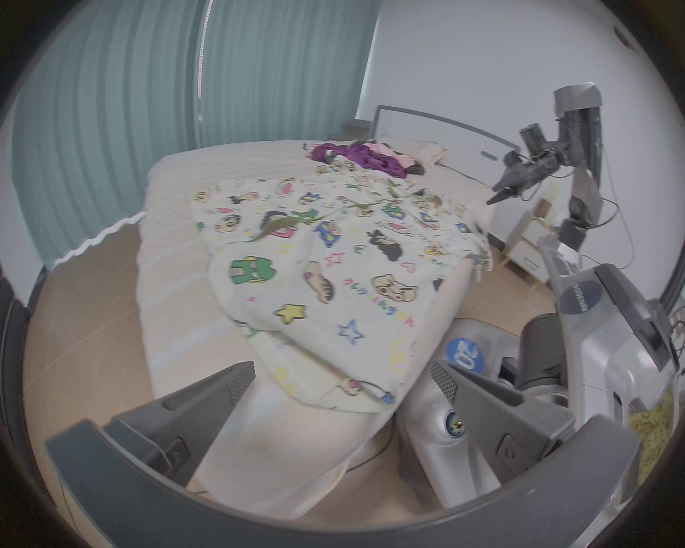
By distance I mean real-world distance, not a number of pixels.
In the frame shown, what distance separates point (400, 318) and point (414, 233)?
7.62 inches

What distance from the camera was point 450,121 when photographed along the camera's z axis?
1.20 m

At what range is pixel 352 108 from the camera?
176.3cm

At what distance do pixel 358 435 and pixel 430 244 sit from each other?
278 millimetres

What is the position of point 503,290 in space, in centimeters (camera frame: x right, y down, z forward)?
(109.9, 11.3, 99.9)

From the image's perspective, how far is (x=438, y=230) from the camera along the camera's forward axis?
33.5cm

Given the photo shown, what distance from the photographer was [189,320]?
5.48 inches

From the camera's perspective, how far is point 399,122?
150.9cm

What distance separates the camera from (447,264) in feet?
0.82

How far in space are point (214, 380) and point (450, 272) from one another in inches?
11.13

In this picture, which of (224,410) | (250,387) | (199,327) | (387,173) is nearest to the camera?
(224,410)

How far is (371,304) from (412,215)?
274 millimetres

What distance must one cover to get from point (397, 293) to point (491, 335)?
41.6 cm

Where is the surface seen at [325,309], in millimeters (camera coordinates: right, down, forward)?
(-14, 30, 151)

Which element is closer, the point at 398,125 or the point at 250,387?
the point at 250,387

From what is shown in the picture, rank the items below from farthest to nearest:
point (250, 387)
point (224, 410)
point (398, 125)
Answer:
point (398, 125) > point (250, 387) > point (224, 410)

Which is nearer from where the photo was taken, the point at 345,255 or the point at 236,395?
the point at 236,395

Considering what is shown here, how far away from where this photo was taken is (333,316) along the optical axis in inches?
5.87

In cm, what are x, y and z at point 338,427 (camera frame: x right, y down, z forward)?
(-0.2, 10.7, 10.6)

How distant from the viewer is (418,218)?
36.2cm

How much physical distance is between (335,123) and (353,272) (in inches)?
91.84

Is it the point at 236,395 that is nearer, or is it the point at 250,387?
the point at 236,395

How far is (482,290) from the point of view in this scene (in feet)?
3.19
